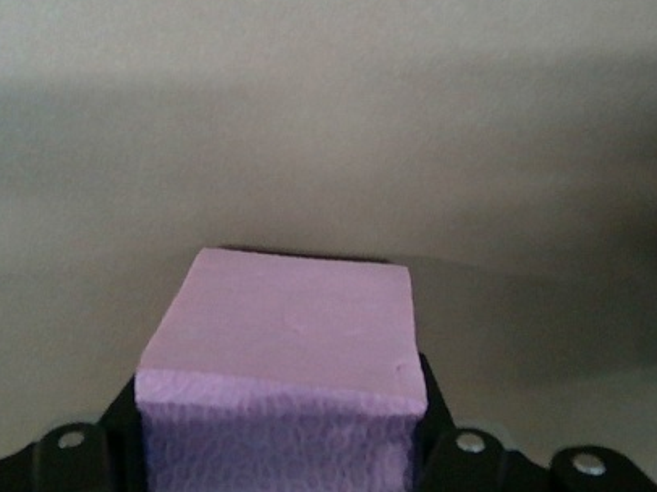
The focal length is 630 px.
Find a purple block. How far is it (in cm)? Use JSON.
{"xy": [280, 390], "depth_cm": 12.2}
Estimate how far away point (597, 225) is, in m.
0.19
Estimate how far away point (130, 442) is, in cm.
12.2
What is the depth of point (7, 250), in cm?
18.1
